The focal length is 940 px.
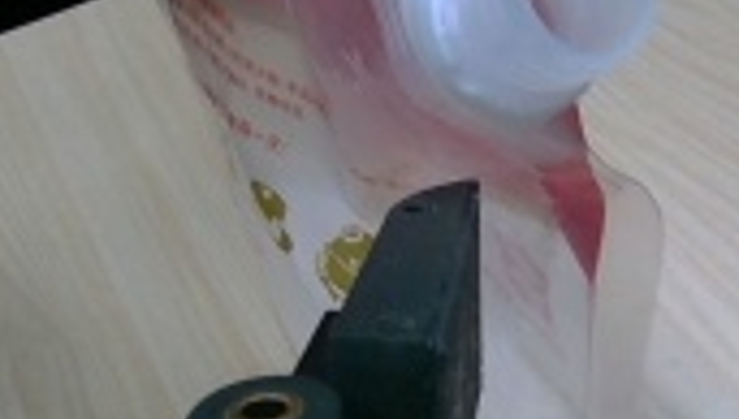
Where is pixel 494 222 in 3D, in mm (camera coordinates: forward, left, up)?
(137, -19, -2)

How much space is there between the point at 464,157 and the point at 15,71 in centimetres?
38.2

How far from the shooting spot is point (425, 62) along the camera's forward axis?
97mm

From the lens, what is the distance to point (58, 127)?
0.426 m

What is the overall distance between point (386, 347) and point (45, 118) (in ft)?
1.281

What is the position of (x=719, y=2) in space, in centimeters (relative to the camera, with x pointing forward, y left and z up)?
(40.2, -15.7, 9.4)

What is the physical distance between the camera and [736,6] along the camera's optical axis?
39.8 cm

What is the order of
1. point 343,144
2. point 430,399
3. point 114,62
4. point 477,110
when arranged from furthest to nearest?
point 114,62
point 343,144
point 477,110
point 430,399

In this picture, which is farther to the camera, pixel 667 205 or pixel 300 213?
pixel 667 205

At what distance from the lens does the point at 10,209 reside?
1.294ft

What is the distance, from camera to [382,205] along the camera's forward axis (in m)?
0.152

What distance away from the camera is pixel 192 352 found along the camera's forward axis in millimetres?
324

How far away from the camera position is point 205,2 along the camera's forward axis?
0.570 ft

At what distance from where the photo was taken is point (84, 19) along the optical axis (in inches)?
19.08

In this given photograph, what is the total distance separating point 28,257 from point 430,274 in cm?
31.8

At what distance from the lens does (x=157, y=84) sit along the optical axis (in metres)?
0.435

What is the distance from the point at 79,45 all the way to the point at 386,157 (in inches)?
14.19

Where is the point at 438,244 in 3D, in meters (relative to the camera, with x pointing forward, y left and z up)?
(0.086, -0.007, -0.003)

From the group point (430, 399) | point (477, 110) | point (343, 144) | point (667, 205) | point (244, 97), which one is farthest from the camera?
point (667, 205)

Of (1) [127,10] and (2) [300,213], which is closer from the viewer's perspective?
(2) [300,213]

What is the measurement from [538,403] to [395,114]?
6.1 centimetres

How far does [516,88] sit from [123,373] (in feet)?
0.846

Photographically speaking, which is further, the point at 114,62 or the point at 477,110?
the point at 114,62
